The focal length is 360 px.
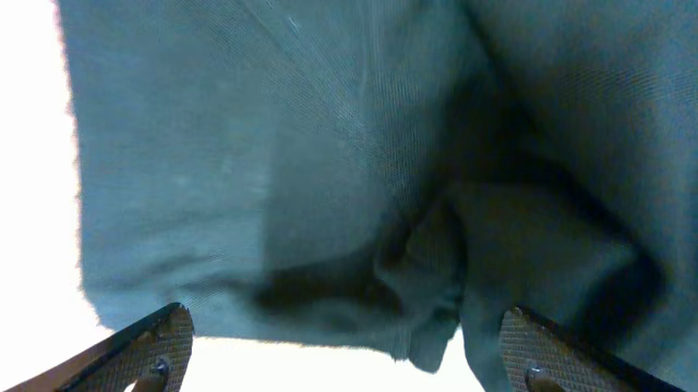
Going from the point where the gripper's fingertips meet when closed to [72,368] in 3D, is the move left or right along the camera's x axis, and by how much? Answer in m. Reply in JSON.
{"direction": "left", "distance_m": 0.046}

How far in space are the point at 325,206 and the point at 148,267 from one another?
8.7 centimetres

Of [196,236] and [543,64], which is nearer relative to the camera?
[543,64]

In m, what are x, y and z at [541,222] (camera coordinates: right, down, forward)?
(0.060, 0.009, 0.108)

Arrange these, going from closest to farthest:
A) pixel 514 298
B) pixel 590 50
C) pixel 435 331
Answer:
pixel 590 50, pixel 514 298, pixel 435 331

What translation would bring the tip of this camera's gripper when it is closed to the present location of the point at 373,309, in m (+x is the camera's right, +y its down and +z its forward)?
(0.011, 0.009, 0.040)

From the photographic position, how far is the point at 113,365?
0.211ft

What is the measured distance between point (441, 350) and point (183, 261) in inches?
4.35

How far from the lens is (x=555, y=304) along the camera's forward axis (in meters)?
0.11

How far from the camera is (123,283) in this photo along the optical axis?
15.9 cm

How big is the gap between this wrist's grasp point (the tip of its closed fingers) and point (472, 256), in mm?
49

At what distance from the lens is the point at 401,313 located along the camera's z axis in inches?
5.21

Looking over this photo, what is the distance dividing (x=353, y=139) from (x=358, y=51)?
0.092 ft

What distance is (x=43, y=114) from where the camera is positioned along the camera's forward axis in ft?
0.47

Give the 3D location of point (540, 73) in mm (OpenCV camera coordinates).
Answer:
(54, -34, 97)

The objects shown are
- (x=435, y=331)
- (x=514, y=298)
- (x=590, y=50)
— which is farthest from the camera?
(x=435, y=331)

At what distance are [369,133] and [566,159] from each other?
0.199 feet

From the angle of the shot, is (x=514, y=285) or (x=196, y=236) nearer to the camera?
(x=514, y=285)

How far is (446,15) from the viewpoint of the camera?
10.4 cm

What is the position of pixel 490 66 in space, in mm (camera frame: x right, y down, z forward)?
(44, -39, 108)

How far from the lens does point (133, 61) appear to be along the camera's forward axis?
129mm

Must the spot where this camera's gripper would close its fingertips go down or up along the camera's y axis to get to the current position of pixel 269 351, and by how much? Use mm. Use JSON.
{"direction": "down", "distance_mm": 33}

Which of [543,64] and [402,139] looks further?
[402,139]

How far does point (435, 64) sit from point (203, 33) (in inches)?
3.11

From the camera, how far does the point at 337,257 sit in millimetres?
134

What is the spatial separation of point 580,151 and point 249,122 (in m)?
0.10

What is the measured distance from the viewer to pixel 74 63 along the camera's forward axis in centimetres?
13.4
